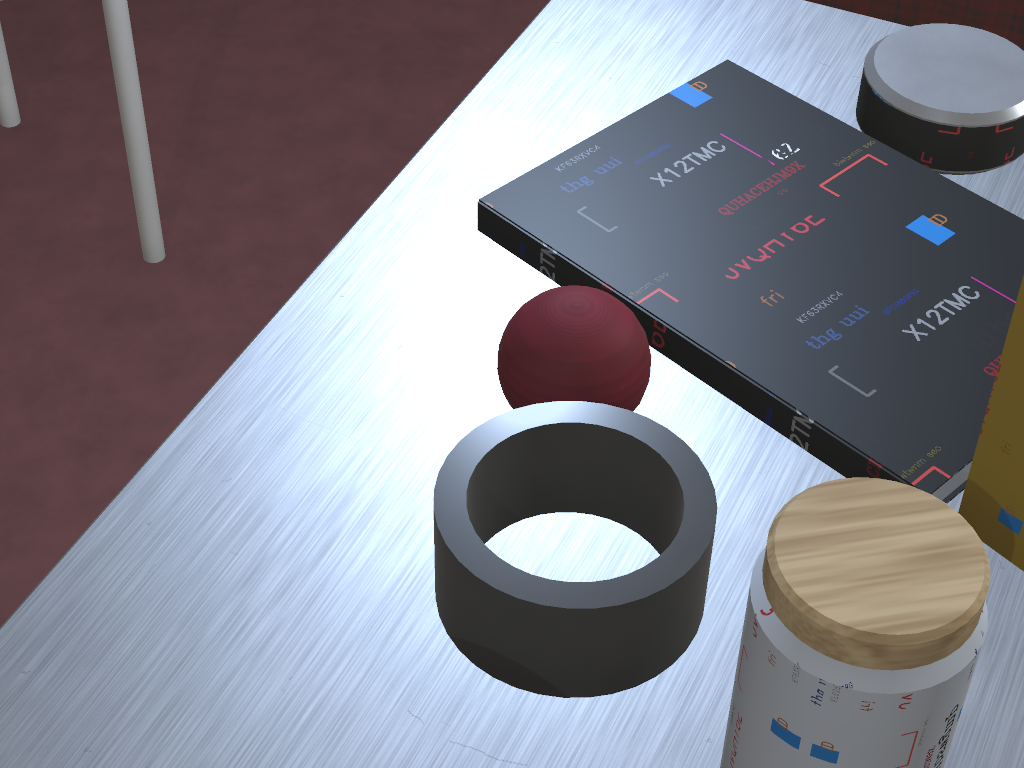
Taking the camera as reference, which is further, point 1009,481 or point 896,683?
point 1009,481

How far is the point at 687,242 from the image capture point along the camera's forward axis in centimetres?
77.5

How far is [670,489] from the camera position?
0.64 meters

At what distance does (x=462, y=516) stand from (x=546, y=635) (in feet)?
0.17

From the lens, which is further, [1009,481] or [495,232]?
[495,232]

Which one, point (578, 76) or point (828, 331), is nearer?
point (828, 331)

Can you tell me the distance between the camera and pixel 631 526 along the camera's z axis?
0.67 m

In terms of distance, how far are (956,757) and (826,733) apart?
0.363 feet

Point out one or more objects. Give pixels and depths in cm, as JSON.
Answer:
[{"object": "can", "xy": [945, 97], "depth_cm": 82.8}, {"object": "jar", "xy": [858, 631], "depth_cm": 48.6}]

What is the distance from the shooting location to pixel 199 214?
2343 millimetres

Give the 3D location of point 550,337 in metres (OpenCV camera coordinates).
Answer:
(0.014, -0.017, 0.671)

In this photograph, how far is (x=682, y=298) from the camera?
0.75m

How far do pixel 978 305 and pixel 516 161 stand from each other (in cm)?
22.8

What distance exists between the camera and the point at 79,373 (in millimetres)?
2116

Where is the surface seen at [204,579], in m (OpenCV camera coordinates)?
(-0.113, 0.072, 0.654)

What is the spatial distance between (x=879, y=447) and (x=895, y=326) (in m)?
0.07

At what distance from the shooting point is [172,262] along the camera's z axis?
89.36 inches

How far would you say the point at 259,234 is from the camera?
7.592ft
